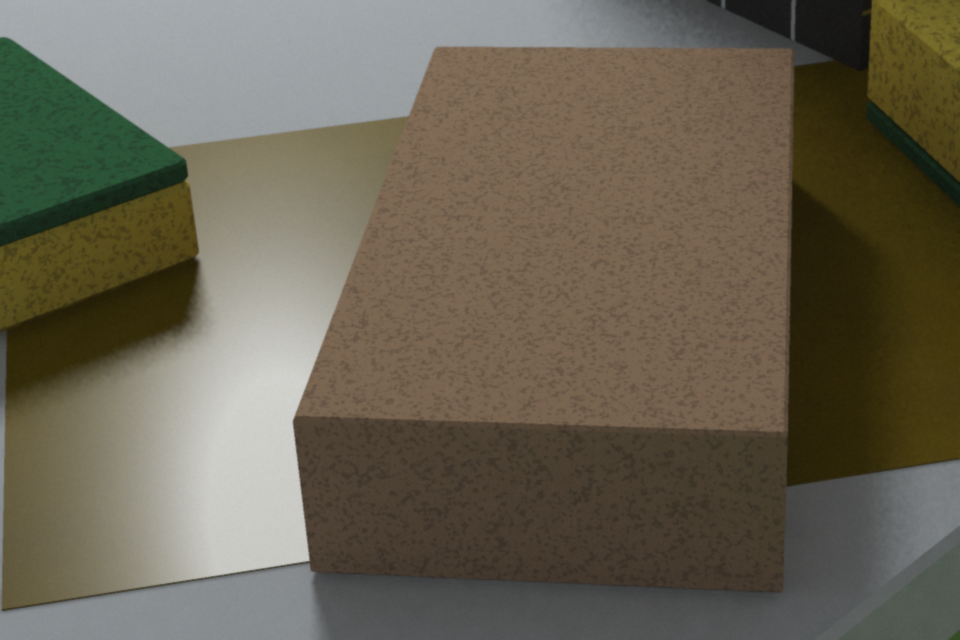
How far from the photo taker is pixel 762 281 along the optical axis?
44.6 cm

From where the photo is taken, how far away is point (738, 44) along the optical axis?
65.3 cm

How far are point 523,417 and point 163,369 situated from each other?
13.1 centimetres

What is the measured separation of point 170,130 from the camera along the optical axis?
62.1 centimetres

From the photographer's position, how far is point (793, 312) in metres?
0.510

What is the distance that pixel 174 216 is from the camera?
53.8 centimetres

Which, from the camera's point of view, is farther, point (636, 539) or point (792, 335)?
point (792, 335)

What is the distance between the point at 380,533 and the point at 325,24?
0.300 metres

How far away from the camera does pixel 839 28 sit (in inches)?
24.79

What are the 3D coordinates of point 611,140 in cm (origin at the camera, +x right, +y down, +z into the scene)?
(3.3, -4.5, 50.9)

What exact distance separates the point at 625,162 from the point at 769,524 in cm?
12.2

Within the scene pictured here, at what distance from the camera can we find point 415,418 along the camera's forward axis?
40.8 centimetres

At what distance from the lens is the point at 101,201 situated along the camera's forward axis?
1.716 ft

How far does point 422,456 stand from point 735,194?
115mm

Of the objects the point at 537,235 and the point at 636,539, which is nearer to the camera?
the point at 636,539

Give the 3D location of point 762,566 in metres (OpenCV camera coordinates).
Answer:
(0.057, 0.050, 0.413)
